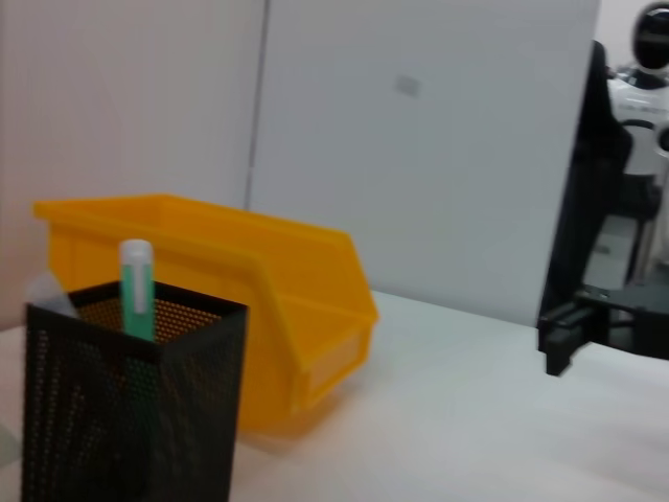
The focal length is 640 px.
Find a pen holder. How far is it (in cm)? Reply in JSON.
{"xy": [132, 403], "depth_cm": 25.7}
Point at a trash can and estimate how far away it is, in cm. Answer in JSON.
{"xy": [260, 302], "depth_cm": 38.1}
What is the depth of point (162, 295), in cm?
33.0
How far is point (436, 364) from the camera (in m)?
0.59
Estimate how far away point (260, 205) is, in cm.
87.2
